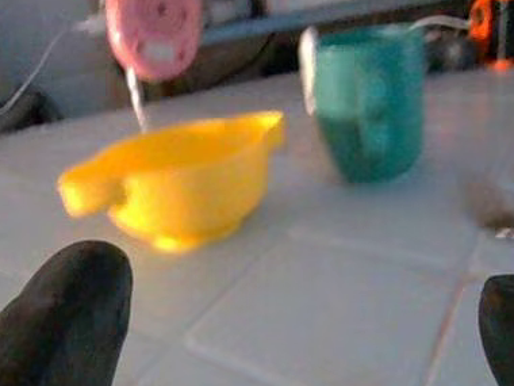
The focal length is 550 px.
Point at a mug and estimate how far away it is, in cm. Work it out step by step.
Position in the image: (363, 75)
Edges: (308, 107), (422, 100)
Span in pixels = sqrt((422 - 308)**2 + (107 - 100)**2) = 114 px
True span ~ 7.3 cm
Depth = focal length * true span / span in pixels = 550 * 7.3 / 114 = 35.2 cm
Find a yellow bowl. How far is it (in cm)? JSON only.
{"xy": [179, 187], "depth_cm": 28.6}
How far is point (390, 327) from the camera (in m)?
0.232
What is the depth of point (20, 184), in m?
0.520
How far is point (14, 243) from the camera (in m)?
0.383
